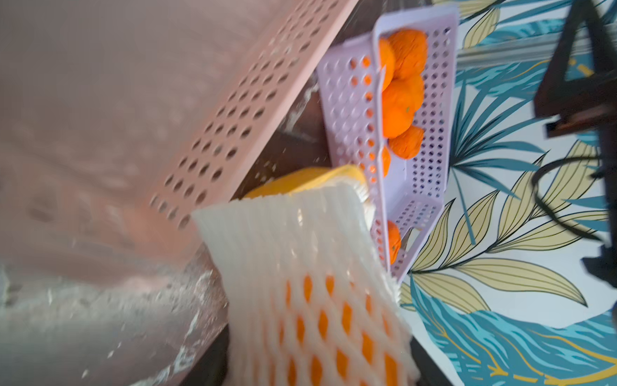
Let me know whether pixel (53, 330) is farther from the camera than 10 cm. Return JSON.

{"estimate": true}

Compute the norm of the vector from pixel (588, 198) to pixel (472, 206). Give it in cm. Return JSON.

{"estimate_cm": 19.5}

How big is the depth gap between pixel (472, 206) and pixel (60, 169), in cm? Return JSON.

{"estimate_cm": 44.7}

What depth would a depth sensor at the camera report for pixel (575, 236), in cm? Return JSON.

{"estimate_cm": 46.3}

Tell me the distance from the viewpoint to pixel (281, 109). Give it in cm. Return JSON.

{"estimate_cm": 14.2}

Please report the distance between the lens and pixel (83, 12). Give it in cm. Return JSON.

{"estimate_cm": 13.2}

Quick one: depth of pixel (588, 198), in cm? Return JSON.

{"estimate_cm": 45.9}

